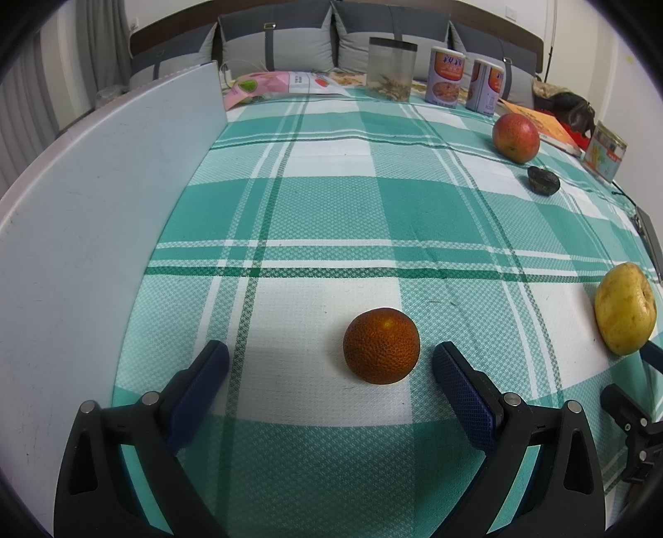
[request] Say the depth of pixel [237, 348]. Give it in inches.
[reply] ~4.4 inches.
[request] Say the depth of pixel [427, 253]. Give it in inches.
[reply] ~5.7 inches.
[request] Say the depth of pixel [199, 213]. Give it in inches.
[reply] ~6.8 inches.
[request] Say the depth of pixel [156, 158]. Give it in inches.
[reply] ~5.7 inches.
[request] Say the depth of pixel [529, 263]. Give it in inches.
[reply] ~5.6 inches.
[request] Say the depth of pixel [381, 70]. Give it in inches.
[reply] ~12.8 inches.
